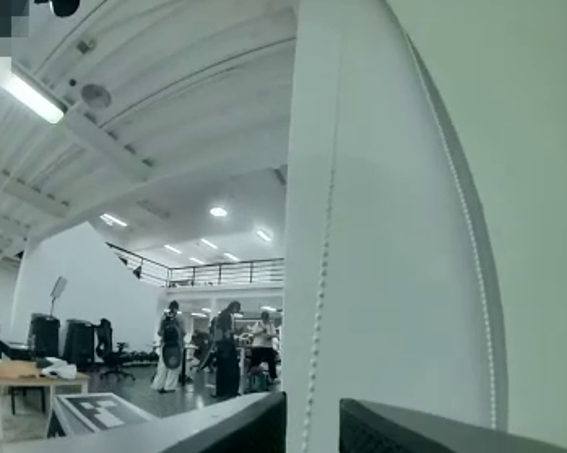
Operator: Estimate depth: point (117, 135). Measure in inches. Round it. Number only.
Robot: 77
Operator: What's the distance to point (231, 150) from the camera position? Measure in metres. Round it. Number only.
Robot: 1.99
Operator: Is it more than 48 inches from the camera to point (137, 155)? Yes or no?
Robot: Yes.
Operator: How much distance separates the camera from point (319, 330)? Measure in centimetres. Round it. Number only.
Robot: 23
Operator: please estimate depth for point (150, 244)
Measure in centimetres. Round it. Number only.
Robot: 443
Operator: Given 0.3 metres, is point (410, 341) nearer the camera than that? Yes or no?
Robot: Yes.
